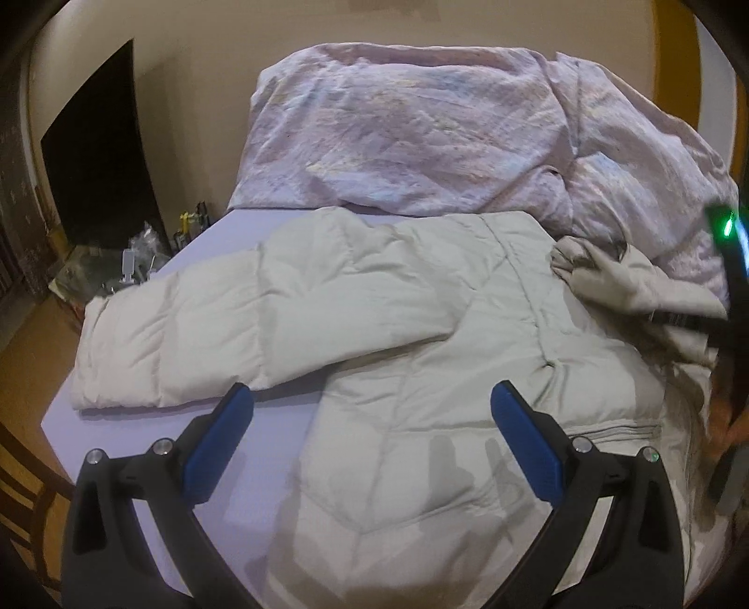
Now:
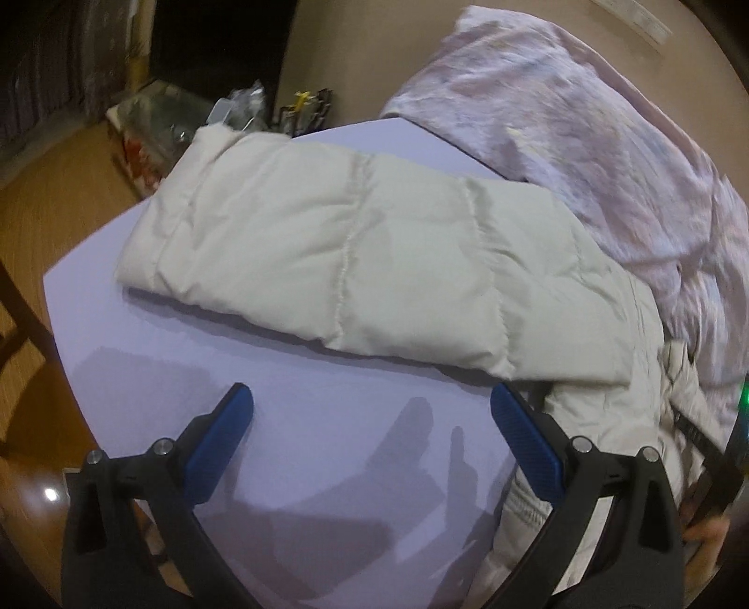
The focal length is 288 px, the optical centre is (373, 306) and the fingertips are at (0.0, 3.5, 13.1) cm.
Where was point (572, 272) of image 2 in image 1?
[343, 269]
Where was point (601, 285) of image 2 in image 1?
[377, 262]
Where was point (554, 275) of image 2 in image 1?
[321, 283]
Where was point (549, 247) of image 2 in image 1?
[315, 262]
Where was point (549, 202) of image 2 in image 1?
[319, 219]
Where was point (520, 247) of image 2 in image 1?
[283, 281]
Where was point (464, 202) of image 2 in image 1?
[250, 266]
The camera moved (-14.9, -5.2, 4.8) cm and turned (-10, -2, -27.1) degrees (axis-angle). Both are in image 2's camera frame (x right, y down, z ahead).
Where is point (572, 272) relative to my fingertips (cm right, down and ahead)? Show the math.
In image 1: (343, 269)
Lens distortion: too large to triangulate
Depth ~ 18.7 cm
Right of the camera ~ 15.7 cm
Down from the camera ~ -2.6 cm
From the fingertips = (right, down, depth) - fingertips = (15.7, -2.6, 18.7) - (0.0, 3.5, 13.1) = (15.7, -6.1, 5.6) cm
Would closing now pinch that exact spot? no
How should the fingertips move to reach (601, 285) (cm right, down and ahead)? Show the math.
In image 1: (377, 262)
Lens distortion: too large to triangulate
Depth ~ 18.2 cm
Right of the camera ~ 18.8 cm
Down from the camera ~ -1.7 cm
From the fingertips = (right, down, depth) - fingertips = (18.8, -1.7, 18.2) - (0.0, 3.5, 13.1) = (18.8, -5.2, 5.1) cm
Would closing now pinch that exact spot? no
